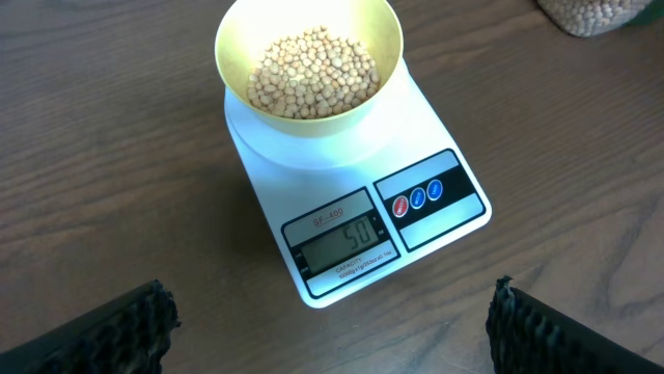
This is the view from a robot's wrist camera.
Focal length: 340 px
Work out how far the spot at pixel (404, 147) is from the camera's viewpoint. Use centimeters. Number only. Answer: 25.4
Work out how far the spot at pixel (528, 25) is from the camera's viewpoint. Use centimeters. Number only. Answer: 32.7
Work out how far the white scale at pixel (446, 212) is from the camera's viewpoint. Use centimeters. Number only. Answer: 24.3
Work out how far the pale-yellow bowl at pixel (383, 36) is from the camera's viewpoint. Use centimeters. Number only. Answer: 23.3
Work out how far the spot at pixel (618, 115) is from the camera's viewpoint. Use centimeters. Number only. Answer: 29.1
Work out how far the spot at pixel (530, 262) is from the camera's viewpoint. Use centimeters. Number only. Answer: 24.7
